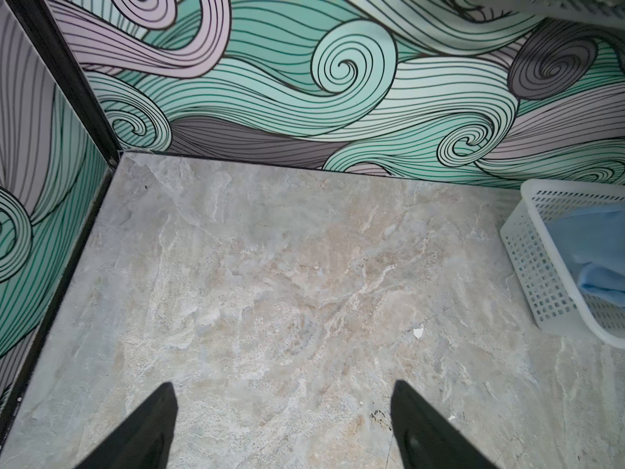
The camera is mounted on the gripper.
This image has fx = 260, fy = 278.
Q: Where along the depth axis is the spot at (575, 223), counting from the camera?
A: 57 centimeters.
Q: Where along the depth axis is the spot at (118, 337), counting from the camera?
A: 35 centimeters.
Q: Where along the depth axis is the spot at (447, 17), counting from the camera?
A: 40 centimeters.
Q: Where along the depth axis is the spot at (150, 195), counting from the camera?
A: 46 centimeters.
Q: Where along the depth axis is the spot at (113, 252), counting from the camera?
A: 40 centimeters.
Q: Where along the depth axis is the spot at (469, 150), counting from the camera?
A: 59 centimeters.
